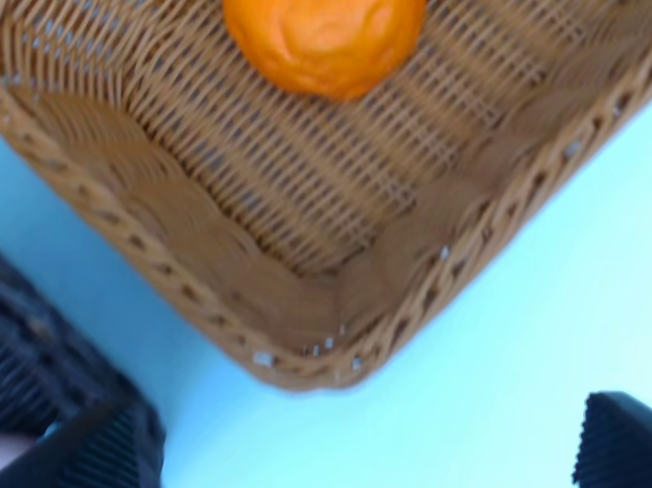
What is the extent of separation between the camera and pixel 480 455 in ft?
0.917

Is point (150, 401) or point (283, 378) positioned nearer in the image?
point (283, 378)

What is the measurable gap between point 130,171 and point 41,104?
0.123 ft

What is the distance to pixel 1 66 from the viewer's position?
0.246m

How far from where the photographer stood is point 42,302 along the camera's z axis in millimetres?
218

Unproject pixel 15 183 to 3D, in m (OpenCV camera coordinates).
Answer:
(-0.133, -0.026, 0.299)

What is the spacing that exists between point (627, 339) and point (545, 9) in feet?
0.438

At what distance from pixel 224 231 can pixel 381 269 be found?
0.219ft

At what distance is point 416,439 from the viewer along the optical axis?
0.926 ft

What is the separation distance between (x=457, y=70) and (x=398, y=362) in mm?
120

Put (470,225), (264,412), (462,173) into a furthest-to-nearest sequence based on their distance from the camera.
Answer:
(264,412)
(462,173)
(470,225)

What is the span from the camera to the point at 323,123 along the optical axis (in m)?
0.280

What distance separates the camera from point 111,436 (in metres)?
0.109

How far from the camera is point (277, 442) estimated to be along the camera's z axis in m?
0.288

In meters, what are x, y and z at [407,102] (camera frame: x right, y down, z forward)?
(0.033, -0.057, 0.277)

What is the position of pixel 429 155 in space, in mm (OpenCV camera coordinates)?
(41, -35, 271)

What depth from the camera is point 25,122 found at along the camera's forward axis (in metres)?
0.233

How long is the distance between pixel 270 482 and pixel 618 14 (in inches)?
8.99

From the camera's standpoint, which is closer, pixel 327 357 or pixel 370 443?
pixel 327 357

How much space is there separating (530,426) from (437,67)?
14.9 cm

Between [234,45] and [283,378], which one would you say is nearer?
[283,378]

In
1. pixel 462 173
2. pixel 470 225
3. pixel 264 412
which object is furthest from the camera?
pixel 264 412

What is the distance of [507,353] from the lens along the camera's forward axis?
0.279 m
